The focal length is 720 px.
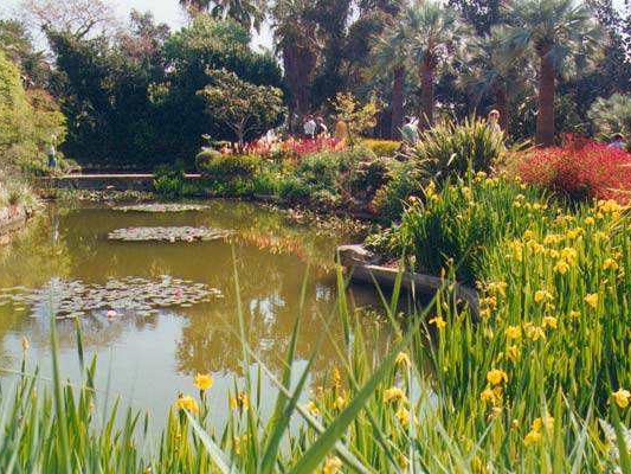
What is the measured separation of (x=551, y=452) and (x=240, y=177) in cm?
2020

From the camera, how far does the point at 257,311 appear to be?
7.22 meters

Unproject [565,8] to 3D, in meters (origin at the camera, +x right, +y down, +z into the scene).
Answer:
(6.92, -6.32, 19.94)

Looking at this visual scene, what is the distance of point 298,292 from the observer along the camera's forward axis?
797 cm

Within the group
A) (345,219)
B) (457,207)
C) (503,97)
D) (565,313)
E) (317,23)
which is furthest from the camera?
(317,23)

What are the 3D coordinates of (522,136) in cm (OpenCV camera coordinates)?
(795, -384, 2764)

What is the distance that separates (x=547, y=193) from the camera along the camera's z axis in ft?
26.8

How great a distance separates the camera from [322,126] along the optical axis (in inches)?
802

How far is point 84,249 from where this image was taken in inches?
440

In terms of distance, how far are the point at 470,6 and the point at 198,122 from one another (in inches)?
636

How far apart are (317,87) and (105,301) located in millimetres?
27176

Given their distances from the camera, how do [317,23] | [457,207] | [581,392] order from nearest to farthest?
1. [581,392]
2. [457,207]
3. [317,23]

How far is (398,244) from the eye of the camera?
7769 millimetres

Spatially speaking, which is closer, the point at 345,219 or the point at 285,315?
the point at 285,315

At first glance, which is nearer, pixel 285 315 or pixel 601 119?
pixel 285 315

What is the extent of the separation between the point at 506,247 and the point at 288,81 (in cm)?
2982

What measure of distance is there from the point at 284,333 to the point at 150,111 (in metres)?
24.2

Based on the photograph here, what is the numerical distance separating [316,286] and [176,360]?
2919mm

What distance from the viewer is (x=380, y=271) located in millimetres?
7441

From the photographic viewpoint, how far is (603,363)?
2.61 metres

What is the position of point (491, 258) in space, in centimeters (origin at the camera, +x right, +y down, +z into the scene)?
(120, 15, 490)

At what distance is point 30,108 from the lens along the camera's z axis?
19220mm

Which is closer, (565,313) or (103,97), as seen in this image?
(565,313)
